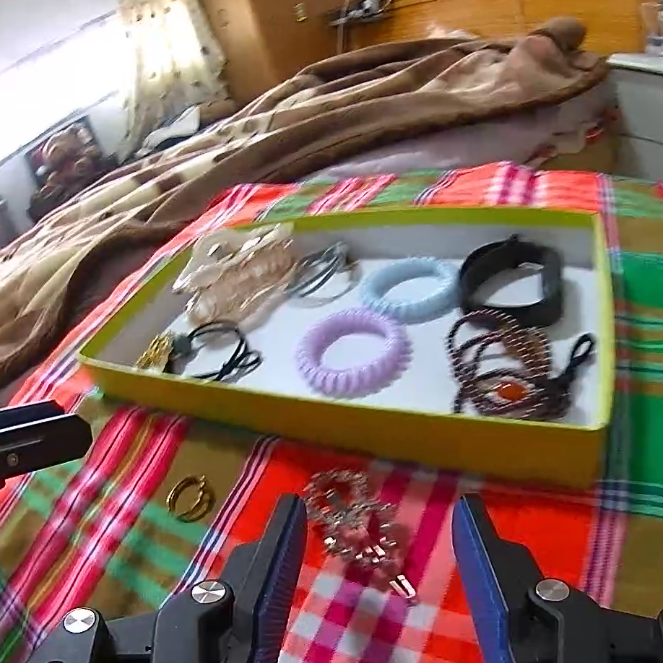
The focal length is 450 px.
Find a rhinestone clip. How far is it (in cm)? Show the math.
Position in the image: (362, 532)
Edges: (340, 559), (395, 506)
Span in pixels = sqrt((395 - 340)**2 + (559 - 506)**2) = 76 px
Physical span ~ 2.6 cm
Distance = focal length * physical span / span in pixels = 450 * 2.6 / 76 = 15.4 cm
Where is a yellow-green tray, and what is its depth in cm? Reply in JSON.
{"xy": [351, 425], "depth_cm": 15.7}
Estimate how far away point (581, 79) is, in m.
0.599
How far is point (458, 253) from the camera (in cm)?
25.1
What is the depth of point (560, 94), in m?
0.562
